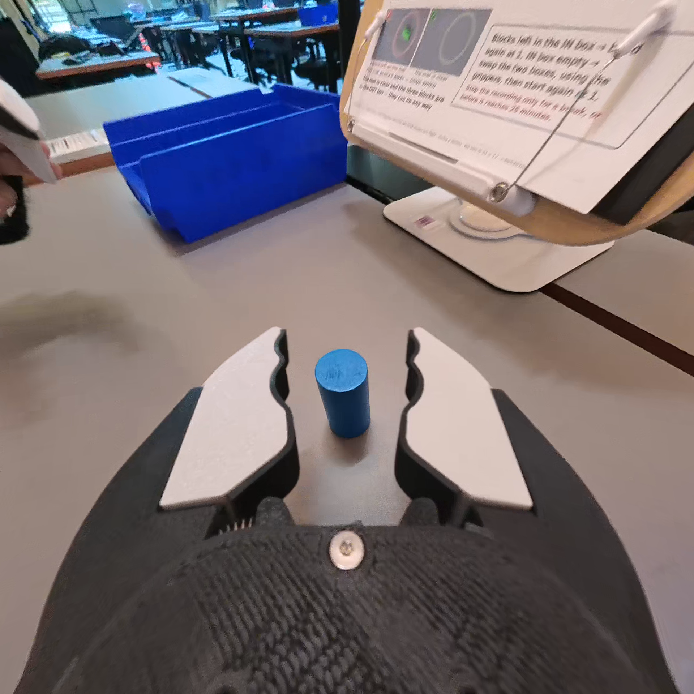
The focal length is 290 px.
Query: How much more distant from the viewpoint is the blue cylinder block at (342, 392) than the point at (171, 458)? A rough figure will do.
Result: 0.08 metres
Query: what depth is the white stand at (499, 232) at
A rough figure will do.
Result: 0.33 metres
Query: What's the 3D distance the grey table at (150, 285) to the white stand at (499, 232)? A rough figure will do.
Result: 0.40 metres
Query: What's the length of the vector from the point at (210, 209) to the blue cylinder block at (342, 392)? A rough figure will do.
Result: 0.34 metres
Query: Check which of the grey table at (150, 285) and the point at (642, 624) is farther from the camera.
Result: The grey table at (150, 285)
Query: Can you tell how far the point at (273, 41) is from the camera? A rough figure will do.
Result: 2.80 metres
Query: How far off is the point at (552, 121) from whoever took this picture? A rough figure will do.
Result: 0.17 metres
